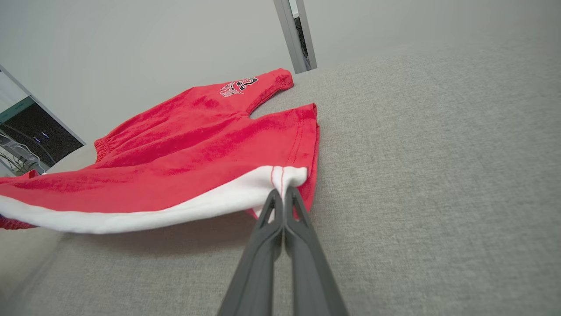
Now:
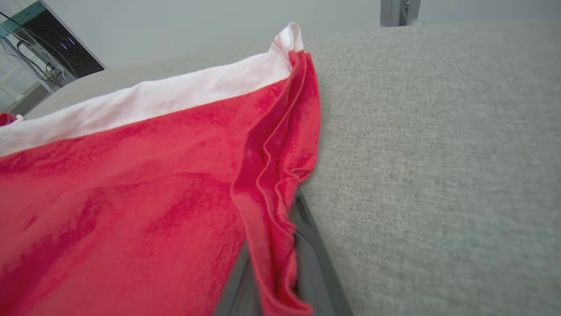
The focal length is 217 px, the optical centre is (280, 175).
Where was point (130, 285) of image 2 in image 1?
[189, 166]
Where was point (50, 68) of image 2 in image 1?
[21, 162]
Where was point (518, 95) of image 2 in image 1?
[327, 83]
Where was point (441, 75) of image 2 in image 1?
[303, 85]
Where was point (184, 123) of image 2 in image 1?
[195, 123]
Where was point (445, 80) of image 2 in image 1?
[304, 86]
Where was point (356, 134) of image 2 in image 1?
[271, 109]
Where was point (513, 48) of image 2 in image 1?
[331, 70]
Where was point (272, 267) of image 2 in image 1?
[243, 133]
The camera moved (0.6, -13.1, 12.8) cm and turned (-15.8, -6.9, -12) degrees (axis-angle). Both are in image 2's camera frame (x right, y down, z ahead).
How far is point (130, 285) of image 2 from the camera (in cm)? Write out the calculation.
Match in image 1: (189, 166)
Lens distortion: small
Corrected for the turn = (189, 166) rotated by (15.8, 6.9, 12) degrees = (224, 89)
Disparity in y = 89 - 285 = -196 px
Pixels from centre = 89 - 175 = -86 px
Depth = (focal length × move down - pixels from centre × move ahead) / disparity = (217 × (-13.1) - (-86) × 12.8) / (-196) = (-2842.7 - (-1100.8)) / (-196) = -1741.9 / (-196) = 8.9 cm
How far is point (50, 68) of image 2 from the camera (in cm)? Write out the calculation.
Match in image 1: (21, 162)
Lens distortion: too large to triangulate
Depth by eye ≈ 129.0 cm
